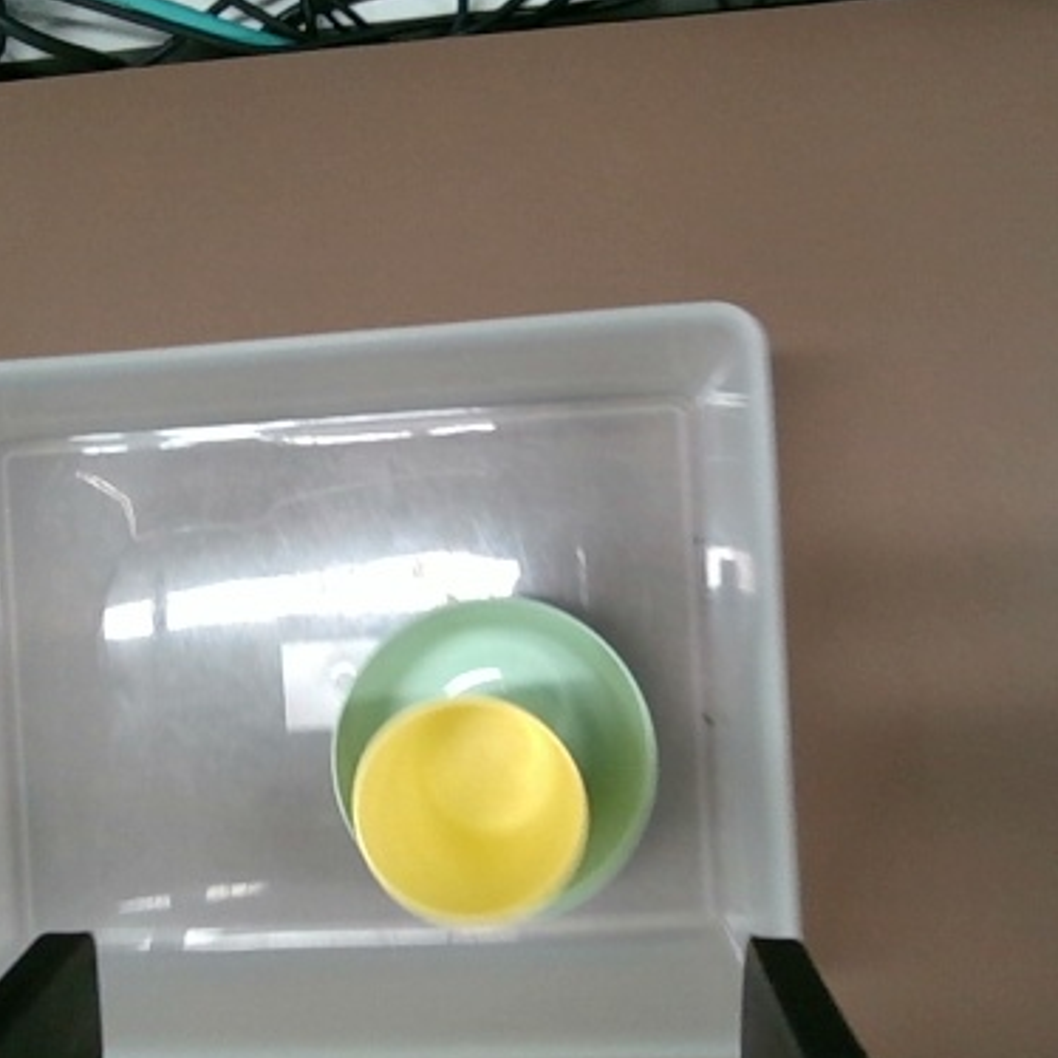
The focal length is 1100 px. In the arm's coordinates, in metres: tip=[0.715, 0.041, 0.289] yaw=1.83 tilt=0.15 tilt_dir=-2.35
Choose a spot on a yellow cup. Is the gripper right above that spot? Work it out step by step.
Yellow cup: at (471, 796)
Where the gripper would land: (506, 800)
Gap right in the picture ≈ -0.011 m
Gap up in the picture ≈ 0.001 m
Picture right, in the arm's axes = (cos(yaw), sin(yaw)) = (cos(1.83), sin(1.83)) = (-0.256, 0.967)
Picture up, in the arm's axes = (-sin(yaw), cos(yaw)) = (-0.967, -0.256)
Move = gap right * picture right + gap up * picture up = -0.011 * (-0.256, 0.967) + 0.001 * (-0.967, -0.256) = (0.002, -0.011) m
New position = tip + move = (0.715, 0.041) + (0.002, -0.011) = (0.717, 0.030) m
Distance to move = sqrt(0.002^2 + (-0.011)^2) = 0.011 m
Lined up (within 0.02 m)? 0.011 < 0.02, so yes
